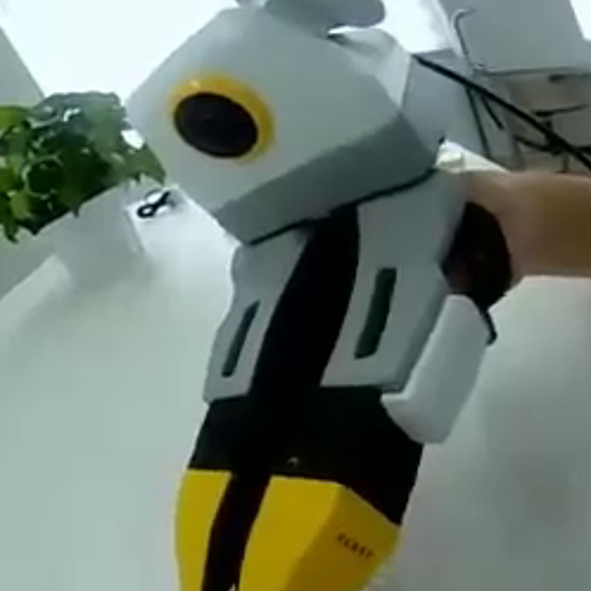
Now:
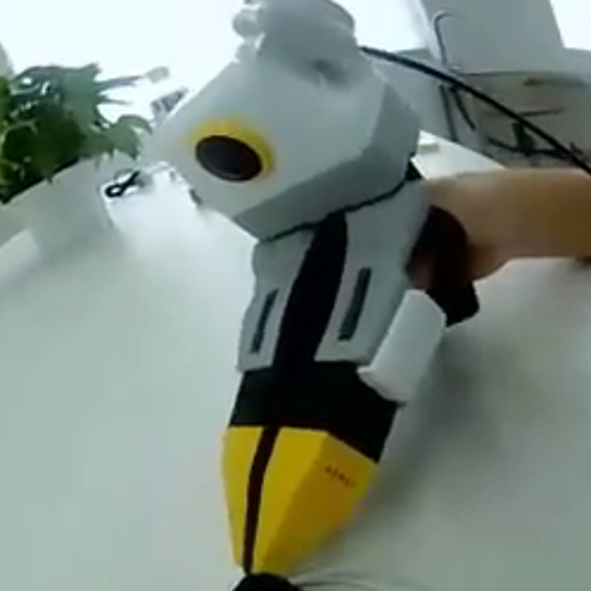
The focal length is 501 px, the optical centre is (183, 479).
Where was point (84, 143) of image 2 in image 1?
[110, 172]
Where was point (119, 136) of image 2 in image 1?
[144, 162]
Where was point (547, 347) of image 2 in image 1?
[570, 387]
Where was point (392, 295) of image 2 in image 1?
moved
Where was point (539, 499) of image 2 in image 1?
[552, 561]
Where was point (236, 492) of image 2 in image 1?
moved
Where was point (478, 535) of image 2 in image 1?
out of view
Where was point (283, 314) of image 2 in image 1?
moved
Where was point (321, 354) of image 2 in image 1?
moved
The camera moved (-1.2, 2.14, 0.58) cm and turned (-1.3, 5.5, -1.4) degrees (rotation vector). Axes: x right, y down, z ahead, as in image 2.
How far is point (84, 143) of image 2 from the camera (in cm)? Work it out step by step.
Same point in image 1: (110, 172)
Lens distortion: too large to triangulate
Estimated depth ≈ 58.5 cm
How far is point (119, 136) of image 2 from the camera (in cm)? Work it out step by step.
Same point in image 1: (144, 162)
Lens distortion: too large to triangulate
Estimated depth ≈ 63.5 cm
